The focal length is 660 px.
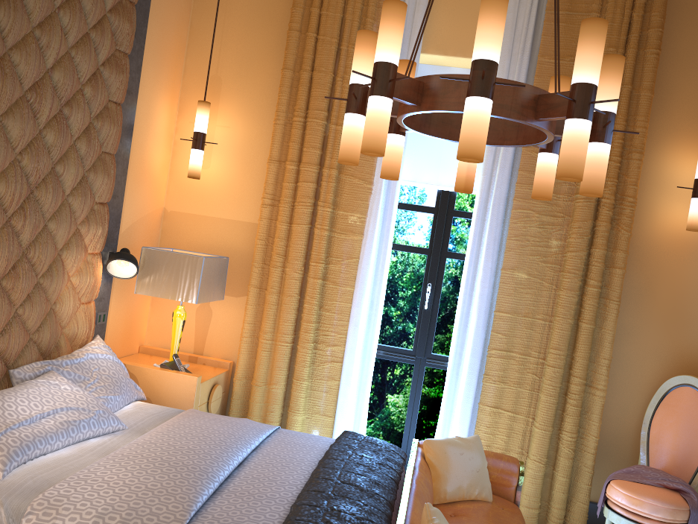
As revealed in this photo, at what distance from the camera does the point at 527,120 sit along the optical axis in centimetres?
236

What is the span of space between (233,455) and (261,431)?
1.63 feet

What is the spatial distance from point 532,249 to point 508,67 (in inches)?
47.3

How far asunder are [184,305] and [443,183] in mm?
2070

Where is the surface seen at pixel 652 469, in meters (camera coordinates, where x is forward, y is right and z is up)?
(3.94, 1.81, -1.24)

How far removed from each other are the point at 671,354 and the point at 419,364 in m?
1.66

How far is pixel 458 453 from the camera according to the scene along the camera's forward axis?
11.3ft

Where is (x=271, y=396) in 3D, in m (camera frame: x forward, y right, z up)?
(4.46, -0.53, -0.91)

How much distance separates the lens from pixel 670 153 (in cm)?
431

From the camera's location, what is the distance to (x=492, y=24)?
6.93 ft

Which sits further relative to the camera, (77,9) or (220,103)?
(220,103)

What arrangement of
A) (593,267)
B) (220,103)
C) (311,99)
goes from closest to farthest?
(593,267), (311,99), (220,103)

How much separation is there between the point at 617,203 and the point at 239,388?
2.78m

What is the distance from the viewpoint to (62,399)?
10.1 ft

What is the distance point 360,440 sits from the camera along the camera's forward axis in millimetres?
3532

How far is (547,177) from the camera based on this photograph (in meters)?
2.87

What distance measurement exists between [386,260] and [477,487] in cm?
165

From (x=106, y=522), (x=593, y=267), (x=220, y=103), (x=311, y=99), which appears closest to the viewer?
(x=106, y=522)

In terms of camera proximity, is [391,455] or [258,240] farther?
[258,240]

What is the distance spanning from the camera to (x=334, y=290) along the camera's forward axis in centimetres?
448

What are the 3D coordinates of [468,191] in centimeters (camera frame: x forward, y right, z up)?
(307, 55, 32)

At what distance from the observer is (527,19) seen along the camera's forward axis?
433 cm

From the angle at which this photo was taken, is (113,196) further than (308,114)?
No
